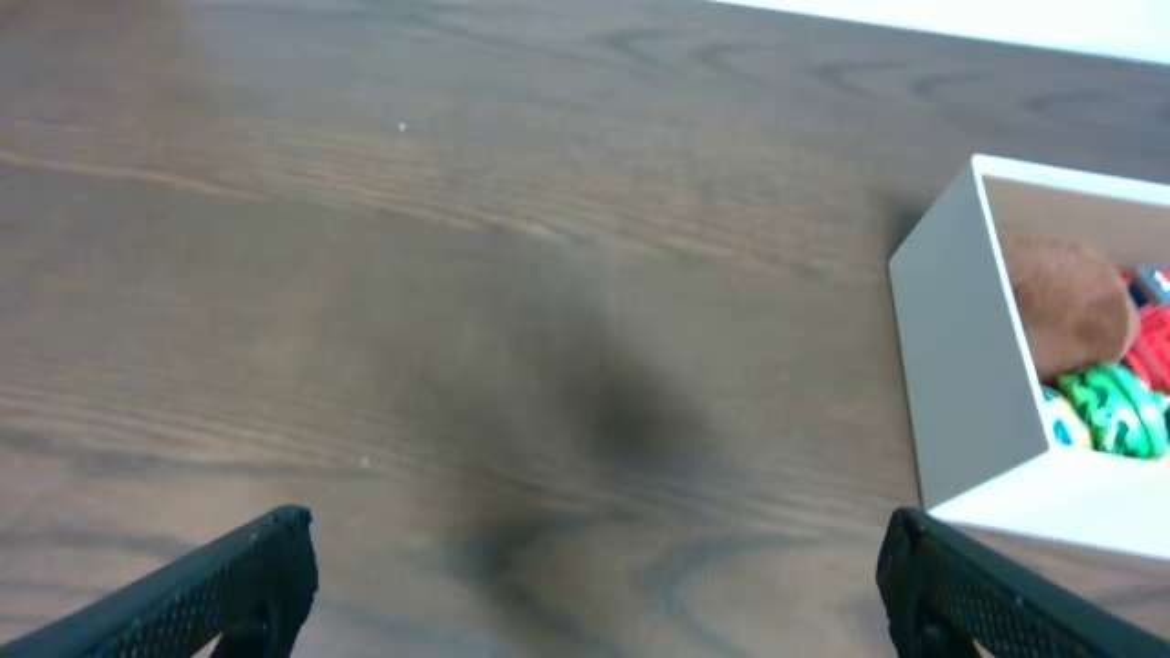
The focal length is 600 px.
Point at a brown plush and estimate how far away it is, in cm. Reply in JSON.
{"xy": [1079, 311], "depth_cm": 31.2}
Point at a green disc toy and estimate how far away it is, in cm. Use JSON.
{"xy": [1119, 408], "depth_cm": 29.0}
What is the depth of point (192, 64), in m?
0.486
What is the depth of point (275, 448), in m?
0.324
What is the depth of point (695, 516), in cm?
32.3
